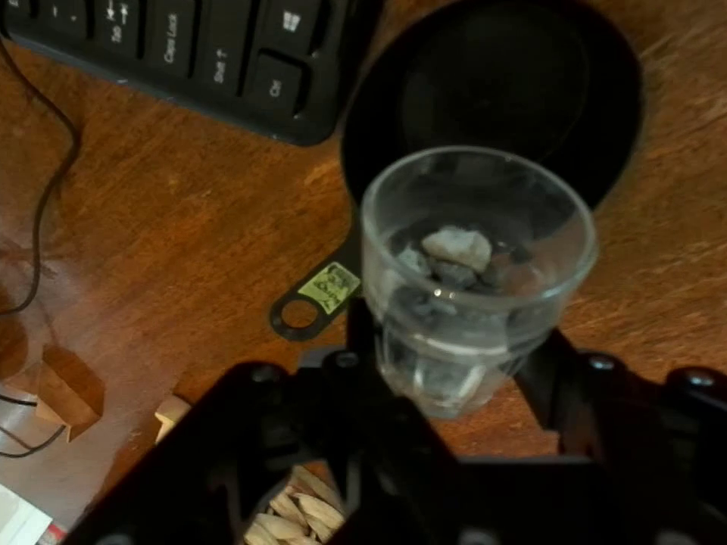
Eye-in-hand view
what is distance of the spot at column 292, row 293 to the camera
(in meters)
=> roughly 0.229 meters
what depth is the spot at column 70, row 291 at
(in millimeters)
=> roughly 324 millimeters
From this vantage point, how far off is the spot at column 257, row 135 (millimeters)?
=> roughly 229 millimeters
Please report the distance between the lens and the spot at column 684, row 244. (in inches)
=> roughly 8.4 inches
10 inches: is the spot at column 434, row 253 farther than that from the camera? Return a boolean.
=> false
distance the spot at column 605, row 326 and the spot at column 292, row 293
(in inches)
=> roughly 5.4 inches
